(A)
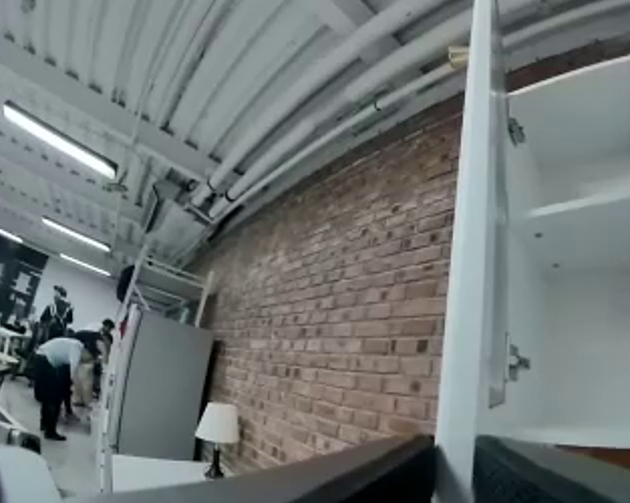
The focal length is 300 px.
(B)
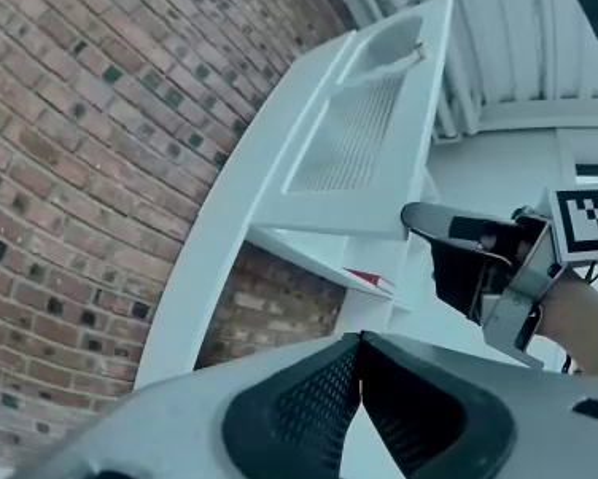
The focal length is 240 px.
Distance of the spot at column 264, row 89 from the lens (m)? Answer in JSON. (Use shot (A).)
{"estimate_m": 2.01}

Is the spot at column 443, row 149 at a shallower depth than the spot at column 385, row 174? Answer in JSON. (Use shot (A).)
{"estimate": true}

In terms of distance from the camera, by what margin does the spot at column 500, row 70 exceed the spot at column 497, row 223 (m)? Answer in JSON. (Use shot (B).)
{"estimate_m": 0.88}

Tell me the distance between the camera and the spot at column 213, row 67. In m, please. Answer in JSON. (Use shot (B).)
{"estimate_m": 0.61}

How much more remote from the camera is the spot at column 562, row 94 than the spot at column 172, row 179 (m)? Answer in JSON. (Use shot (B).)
{"estimate_m": 0.27}

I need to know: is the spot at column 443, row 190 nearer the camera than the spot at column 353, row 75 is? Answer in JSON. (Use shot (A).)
{"estimate": true}

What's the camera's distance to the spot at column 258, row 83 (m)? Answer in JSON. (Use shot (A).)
{"estimate_m": 1.98}

